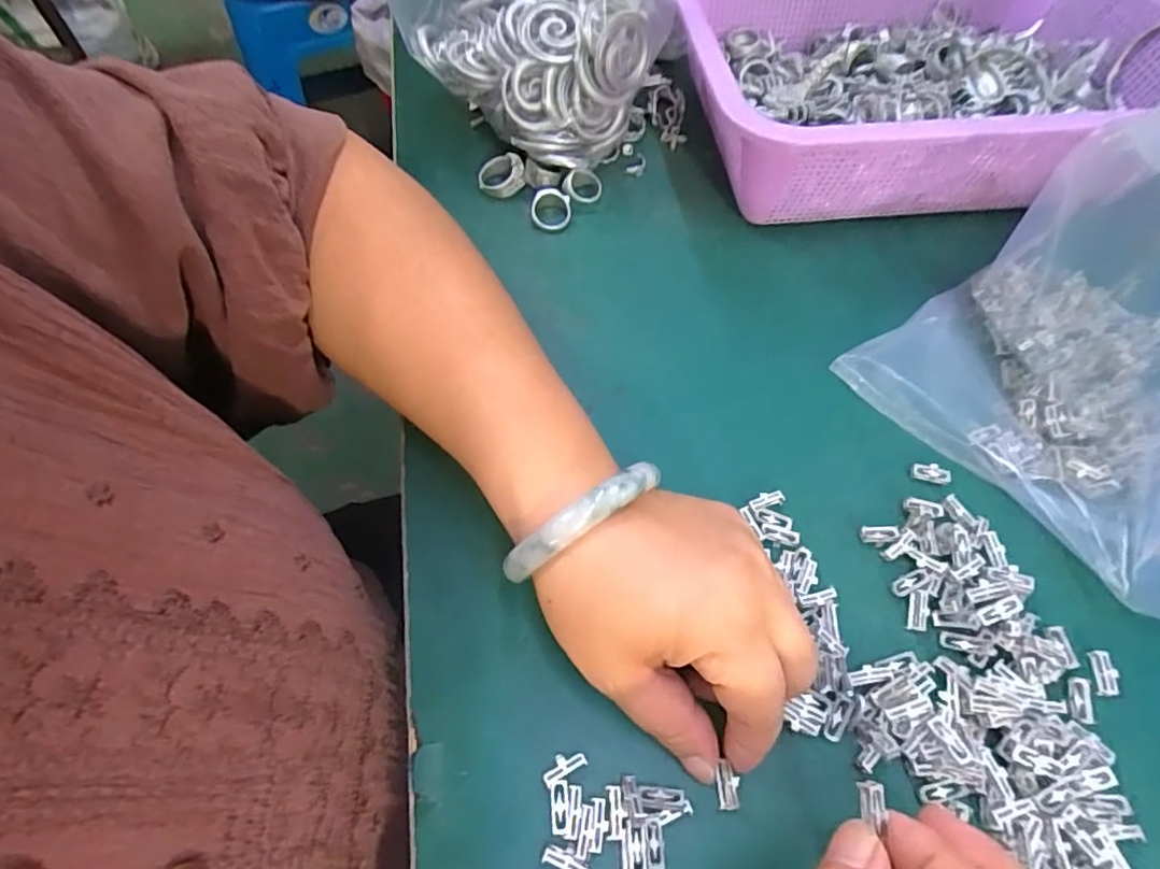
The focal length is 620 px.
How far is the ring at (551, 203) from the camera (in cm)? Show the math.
Edge pixels: (550, 187), (550, 233)
Actual size ≈ 2.7 cm
Size in pixels = 233 − 187 = 46 px
Distance from the camera = focal length × actual size / size in pixels = 620 × 2.7 / 46 = 36.4 cm
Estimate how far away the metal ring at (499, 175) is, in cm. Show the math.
Edge pixels: (477, 175), (525, 175)
Actual size ≈ 2.9 cm
Size in pixels = 525 − 477 = 48 px
Distance from the camera = focal length × actual size / size in pixels = 620 × 2.9 / 48 = 37.5 cm
